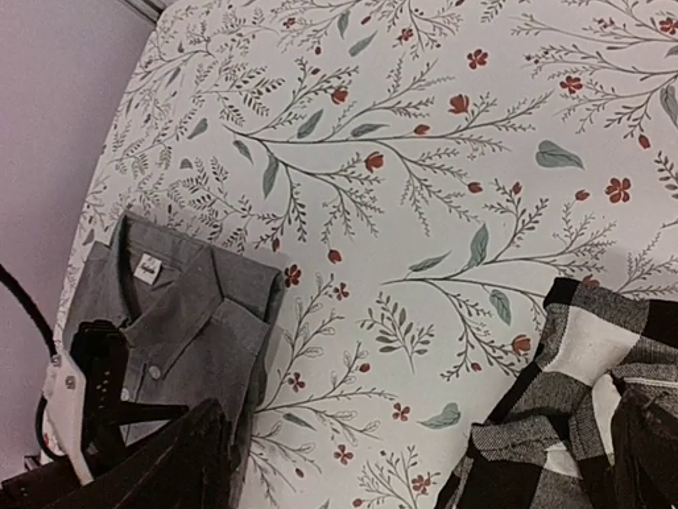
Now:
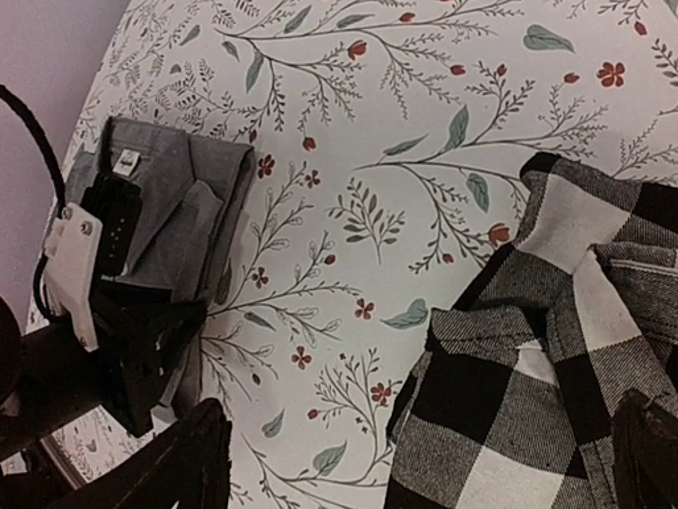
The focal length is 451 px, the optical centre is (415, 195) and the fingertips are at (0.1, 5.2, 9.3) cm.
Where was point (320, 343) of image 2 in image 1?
[361, 441]
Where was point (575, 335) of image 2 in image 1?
[595, 440]
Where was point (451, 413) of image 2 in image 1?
[493, 506]
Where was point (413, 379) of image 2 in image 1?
[456, 478]
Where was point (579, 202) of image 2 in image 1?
[596, 327]
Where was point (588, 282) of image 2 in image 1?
[606, 399]
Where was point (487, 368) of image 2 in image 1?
[521, 469]
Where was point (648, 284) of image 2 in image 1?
[655, 395]
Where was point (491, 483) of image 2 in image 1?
out of view
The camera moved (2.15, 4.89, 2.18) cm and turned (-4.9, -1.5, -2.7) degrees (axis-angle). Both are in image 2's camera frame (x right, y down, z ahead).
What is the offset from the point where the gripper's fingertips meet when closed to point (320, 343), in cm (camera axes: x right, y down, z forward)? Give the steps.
In image 1: (361, 441)
Lens distortion: too large to triangulate
Depth by eye ≈ 25.8 cm
Right of the camera ≈ -5.7 cm
Down from the camera ≈ 8.9 cm
Offset = (right, down, depth) − fingertips = (-5.7, 8.9, 25.8) − (0.1, 5.2, 9.3) = (-5.8, 3.7, 16.5) cm
Would the fingertips close on that exact spot? no
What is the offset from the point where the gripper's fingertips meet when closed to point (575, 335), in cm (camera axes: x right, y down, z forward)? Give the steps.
In image 1: (595, 440)
Lens distortion: too large to triangulate
Depth by eye ≈ 16.5 cm
Right of the camera ≈ 6.4 cm
Down from the camera ≈ 5.6 cm
Offset = (right, down, depth) − fingertips = (6.4, 5.6, 16.5) − (0.1, 5.2, 9.3) = (6.3, 0.4, 7.2) cm
Would the fingertips close on that exact spot? no
